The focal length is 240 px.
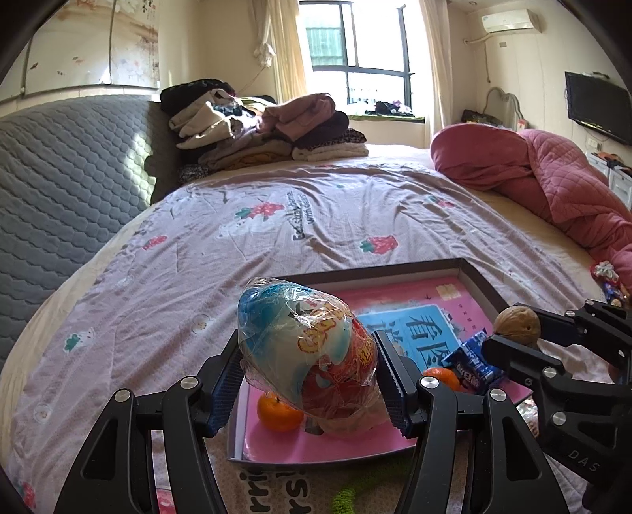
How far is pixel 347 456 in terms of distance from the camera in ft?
0.496

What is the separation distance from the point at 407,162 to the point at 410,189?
44.7 centimetres

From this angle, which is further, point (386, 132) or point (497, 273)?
point (386, 132)

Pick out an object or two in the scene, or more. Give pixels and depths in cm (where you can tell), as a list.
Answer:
- pink quilt [549,174]
- strawberry-print bedsheet [277,233]: 46.4 cm
- grey headboard [67,178]
- plastic-wrapped toy egg [304,348]: 8.1 cm
- green ring [348,498]
- shallow dark-rimmed tray [480,279]: 27.6 cm

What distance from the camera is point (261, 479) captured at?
0.138m

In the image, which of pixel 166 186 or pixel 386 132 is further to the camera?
pixel 386 132

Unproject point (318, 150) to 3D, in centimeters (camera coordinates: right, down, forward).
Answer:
(3.2, -57.5, 105.8)

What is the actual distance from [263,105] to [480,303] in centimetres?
182.2

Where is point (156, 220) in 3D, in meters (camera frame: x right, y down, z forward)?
(-0.449, -0.147, 0.589)

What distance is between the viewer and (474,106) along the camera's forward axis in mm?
2095

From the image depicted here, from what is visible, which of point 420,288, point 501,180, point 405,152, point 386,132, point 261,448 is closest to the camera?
point 261,448

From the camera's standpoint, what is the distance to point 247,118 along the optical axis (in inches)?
44.28

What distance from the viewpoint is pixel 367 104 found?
2.500 meters

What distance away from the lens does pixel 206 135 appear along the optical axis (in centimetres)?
96.8

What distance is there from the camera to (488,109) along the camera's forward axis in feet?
6.525

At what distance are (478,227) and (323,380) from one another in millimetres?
525

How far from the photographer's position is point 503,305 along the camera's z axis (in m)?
0.228

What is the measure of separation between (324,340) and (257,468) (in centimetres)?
14.7
